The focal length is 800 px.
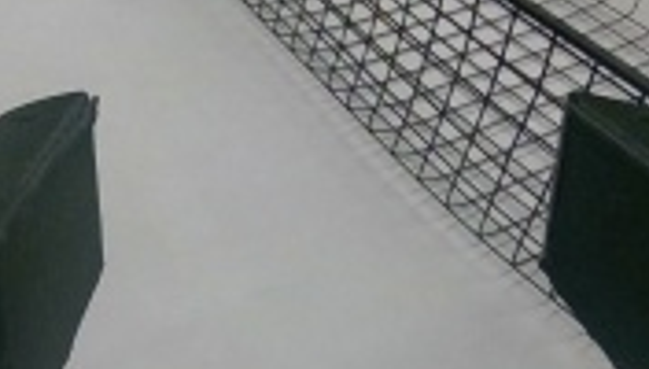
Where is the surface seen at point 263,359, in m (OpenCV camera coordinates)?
(-0.016, 0.044, 0.203)

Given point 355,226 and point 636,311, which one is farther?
point 355,226

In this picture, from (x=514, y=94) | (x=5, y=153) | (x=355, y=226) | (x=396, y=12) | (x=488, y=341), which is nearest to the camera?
(x=5, y=153)

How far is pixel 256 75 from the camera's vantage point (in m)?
0.294

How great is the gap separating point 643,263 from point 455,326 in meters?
0.129

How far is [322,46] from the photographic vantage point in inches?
12.24

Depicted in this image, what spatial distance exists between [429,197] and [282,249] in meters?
0.051

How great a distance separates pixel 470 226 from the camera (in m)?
0.240

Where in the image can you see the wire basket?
(525, 9)

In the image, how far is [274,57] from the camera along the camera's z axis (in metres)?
0.303

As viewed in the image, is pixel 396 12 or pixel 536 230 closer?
pixel 536 230

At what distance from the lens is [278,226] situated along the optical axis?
23.8 cm

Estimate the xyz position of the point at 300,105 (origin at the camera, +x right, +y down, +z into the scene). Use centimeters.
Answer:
(-0.9, -2.8, 28.2)

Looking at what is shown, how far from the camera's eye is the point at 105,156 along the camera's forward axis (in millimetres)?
255

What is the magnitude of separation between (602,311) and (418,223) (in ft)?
0.480

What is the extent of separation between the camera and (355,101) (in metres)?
0.286

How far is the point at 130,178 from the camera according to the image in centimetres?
24.9

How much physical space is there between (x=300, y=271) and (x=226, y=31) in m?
0.126
